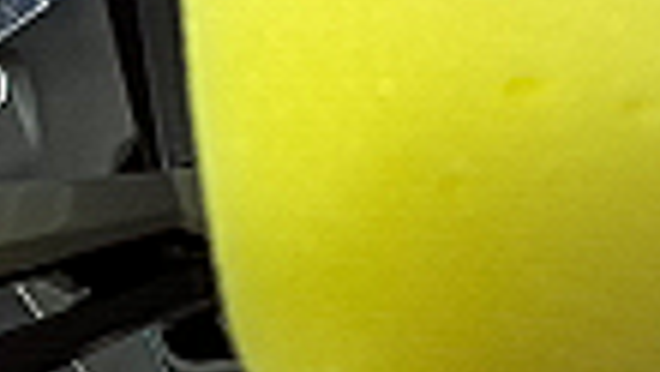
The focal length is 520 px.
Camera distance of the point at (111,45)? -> Approximately 53.8 cm
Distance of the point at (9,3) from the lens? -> Approximately 97.5 cm
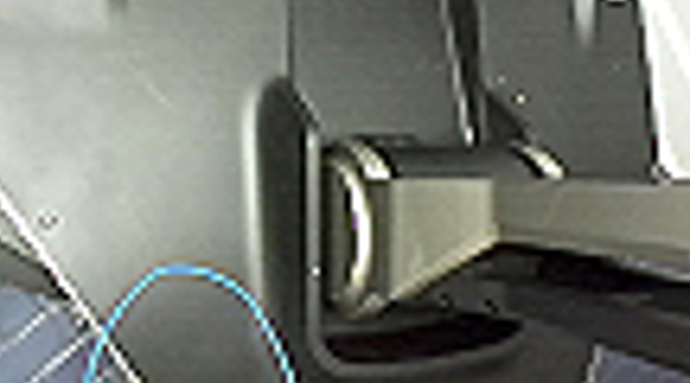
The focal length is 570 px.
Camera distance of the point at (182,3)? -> Approximately 42.6 cm
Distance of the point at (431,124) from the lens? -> Approximately 56.1 cm
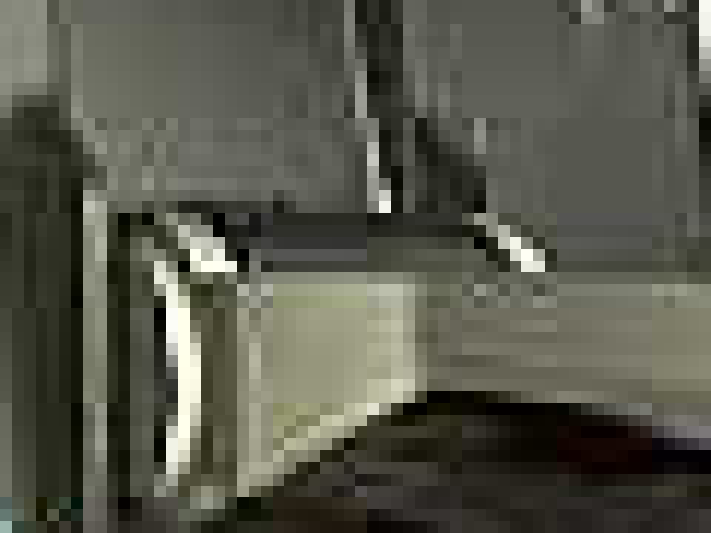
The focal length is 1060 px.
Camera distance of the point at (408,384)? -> Approximately 31.1 cm
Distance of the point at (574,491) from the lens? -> Approximately 28.3 cm
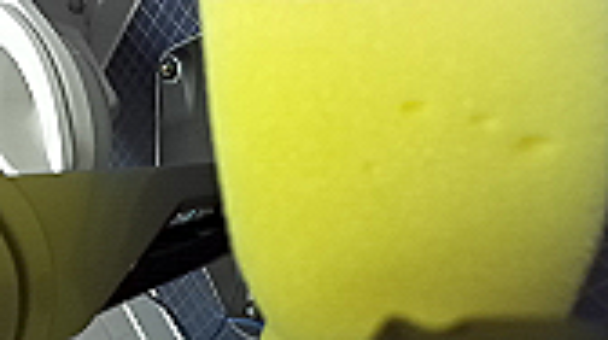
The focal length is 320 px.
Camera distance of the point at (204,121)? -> Approximately 59.3 cm
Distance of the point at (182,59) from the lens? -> Approximately 60.8 cm
